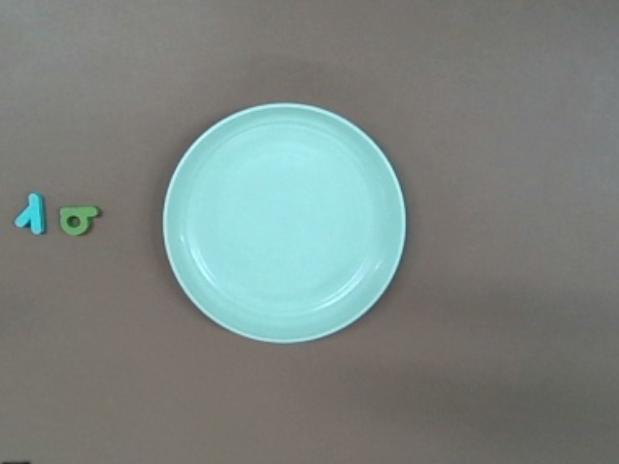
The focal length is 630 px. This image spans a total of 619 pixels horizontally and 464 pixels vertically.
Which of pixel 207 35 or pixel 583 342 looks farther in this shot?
pixel 583 342

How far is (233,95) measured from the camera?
52.3 cm

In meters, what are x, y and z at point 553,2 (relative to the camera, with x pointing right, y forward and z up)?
(0.194, 0.521, 0.183)

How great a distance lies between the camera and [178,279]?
521 millimetres

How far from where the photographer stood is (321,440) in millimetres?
575

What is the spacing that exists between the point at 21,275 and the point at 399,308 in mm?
335

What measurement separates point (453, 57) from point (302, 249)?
7.89 inches

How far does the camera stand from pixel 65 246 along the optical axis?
21.20 inches

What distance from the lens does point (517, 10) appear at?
0.521 meters

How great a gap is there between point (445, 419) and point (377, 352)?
90 mm

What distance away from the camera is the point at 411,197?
1.778 feet

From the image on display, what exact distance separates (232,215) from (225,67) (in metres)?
0.123

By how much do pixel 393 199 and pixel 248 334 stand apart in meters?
0.166

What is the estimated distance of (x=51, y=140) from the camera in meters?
0.523

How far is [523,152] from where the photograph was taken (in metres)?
0.540

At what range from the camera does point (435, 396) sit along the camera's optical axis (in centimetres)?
57.2

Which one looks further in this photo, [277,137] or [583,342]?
[583,342]

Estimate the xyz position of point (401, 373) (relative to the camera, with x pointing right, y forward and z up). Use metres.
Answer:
(0.081, 0.567, -0.127)

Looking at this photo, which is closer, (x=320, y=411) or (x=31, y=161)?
(x=31, y=161)

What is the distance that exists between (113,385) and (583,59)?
1.608 ft

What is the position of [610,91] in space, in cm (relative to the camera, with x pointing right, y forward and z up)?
(24.5, 53.4, 11.4)
